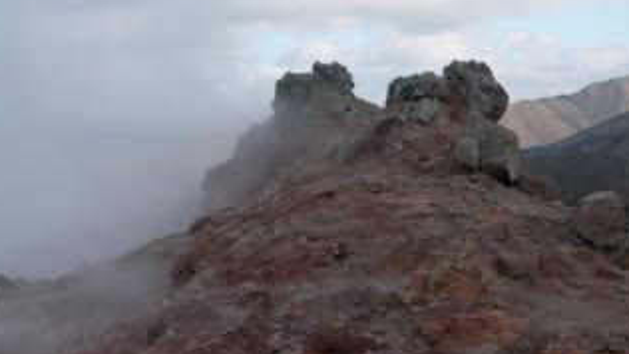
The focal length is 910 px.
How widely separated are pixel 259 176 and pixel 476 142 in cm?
1519

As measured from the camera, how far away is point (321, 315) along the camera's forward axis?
1766cm

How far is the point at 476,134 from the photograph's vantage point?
85.0 feet

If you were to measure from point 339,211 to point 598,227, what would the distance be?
5.78 m

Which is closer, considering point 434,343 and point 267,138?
point 434,343

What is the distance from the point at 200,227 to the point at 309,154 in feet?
28.3

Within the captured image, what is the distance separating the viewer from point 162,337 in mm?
19057

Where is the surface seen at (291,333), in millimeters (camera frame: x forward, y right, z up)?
(17349, -439, -2993)

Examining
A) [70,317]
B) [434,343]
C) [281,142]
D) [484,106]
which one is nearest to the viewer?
[434,343]

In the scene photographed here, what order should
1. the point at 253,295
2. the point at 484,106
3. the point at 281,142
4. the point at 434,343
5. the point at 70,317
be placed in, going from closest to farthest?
the point at 434,343
the point at 253,295
the point at 70,317
the point at 484,106
the point at 281,142

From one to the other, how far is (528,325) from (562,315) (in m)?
0.89

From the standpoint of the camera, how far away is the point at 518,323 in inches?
641

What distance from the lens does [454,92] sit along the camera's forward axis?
29569mm

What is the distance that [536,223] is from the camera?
829 inches

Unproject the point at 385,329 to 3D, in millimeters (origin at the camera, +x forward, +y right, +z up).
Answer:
(16814, 1284, -2798)

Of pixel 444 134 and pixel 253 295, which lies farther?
pixel 444 134

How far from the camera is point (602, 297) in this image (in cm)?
1779

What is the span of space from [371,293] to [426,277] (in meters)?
1.13

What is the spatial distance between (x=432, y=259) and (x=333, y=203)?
4637mm

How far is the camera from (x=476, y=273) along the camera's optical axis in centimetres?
1807

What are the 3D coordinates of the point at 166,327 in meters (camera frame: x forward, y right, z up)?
(19.58, -3.24, -3.29)

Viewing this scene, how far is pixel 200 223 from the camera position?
27.4 meters

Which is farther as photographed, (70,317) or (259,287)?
(70,317)
